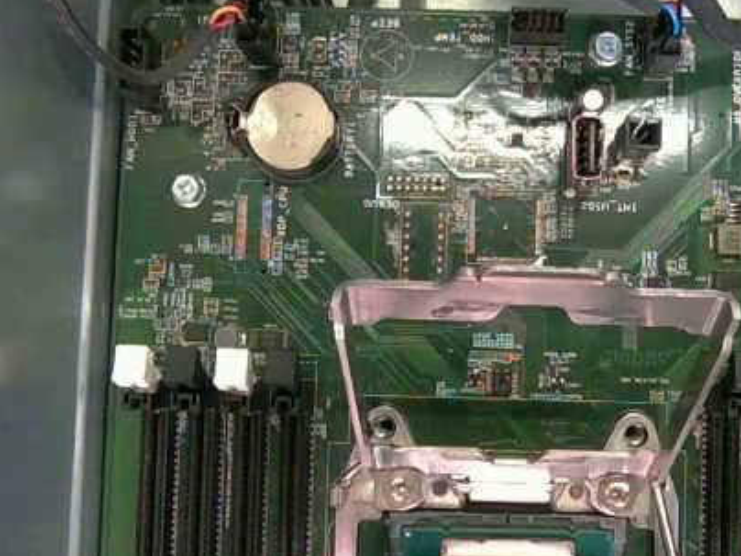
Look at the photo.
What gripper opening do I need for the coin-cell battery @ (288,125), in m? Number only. 0.02
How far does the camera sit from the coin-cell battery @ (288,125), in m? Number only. 0.16
